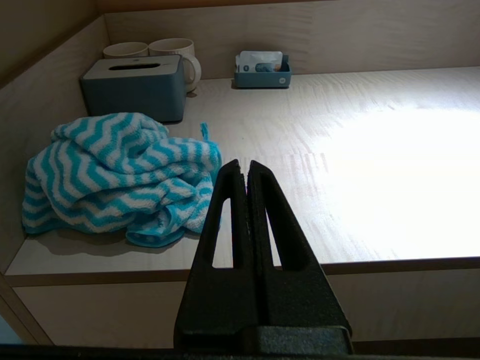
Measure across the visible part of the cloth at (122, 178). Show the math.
True size ≈ 12.4 cm
Opposite edges: (117, 229), (129, 113)
Size in pixels = √((129 − 117)² + (229 − 113)²) = 117 px
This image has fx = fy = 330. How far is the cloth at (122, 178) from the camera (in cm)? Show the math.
Distance = focal length × true size / size in pixels = 330 × 12.4 / 117 = 35.0 cm
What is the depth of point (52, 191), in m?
0.323
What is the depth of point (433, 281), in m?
0.340
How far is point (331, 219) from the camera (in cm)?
36.7
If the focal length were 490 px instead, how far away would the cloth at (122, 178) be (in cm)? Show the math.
Distance = focal length × true size / size in pixels = 490 × 12.4 / 117 = 51.9 cm
